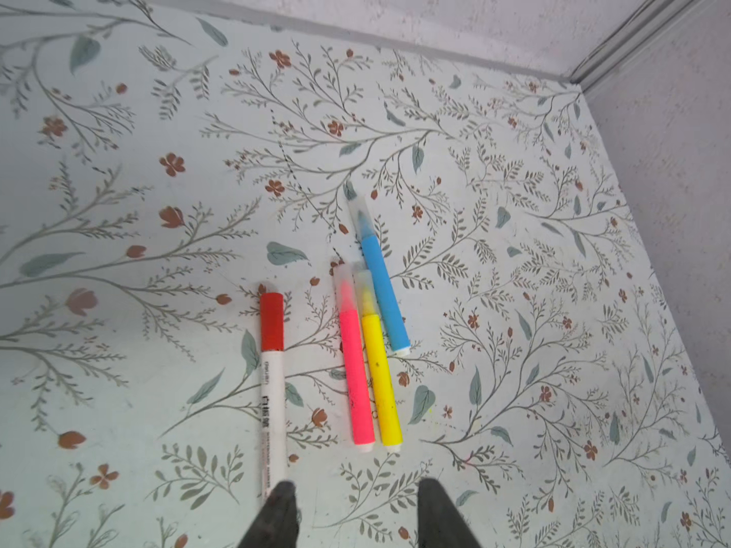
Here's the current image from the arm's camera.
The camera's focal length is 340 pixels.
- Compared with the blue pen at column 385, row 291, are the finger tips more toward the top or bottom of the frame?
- The finger tips are nearer the bottom of the frame than the blue pen at column 385, row 291.
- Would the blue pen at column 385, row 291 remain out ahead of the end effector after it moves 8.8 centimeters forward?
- yes
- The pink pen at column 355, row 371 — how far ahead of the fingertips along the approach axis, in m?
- About 0.148 meters along the axis.
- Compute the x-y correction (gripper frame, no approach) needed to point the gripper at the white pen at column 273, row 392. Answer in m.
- Go 0.059 meters left and 0.071 meters down.
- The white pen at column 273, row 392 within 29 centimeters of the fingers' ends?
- yes
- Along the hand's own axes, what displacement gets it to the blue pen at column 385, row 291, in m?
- Move the gripper 0.023 meters right, 0.033 meters down and 0.199 meters forward.
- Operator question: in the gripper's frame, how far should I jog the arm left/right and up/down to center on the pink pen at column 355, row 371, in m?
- The sideways and vertical offset from the gripper's axis to the pink pen at column 355, row 371 is 0.003 meters left and 0.071 meters down.
